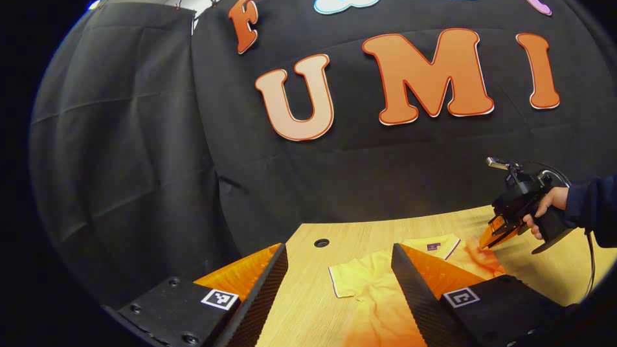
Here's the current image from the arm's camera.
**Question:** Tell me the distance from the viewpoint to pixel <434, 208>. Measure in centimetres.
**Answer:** About 62.6 centimetres

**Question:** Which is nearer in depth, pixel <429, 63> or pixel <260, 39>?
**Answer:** Pixel <429, 63>

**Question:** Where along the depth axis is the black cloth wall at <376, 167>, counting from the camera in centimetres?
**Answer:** About 66.0 centimetres

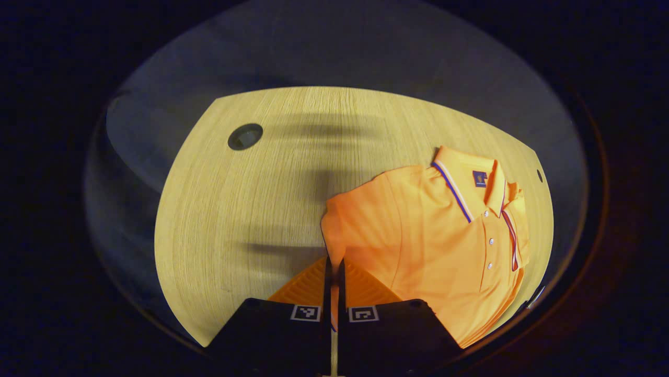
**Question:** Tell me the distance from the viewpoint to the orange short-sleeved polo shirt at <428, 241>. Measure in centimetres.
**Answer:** About 17.2 centimetres

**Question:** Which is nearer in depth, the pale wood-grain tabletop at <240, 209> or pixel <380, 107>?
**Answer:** The pale wood-grain tabletop at <240, 209>

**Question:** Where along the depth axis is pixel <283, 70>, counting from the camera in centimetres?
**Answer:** About 20.5 centimetres

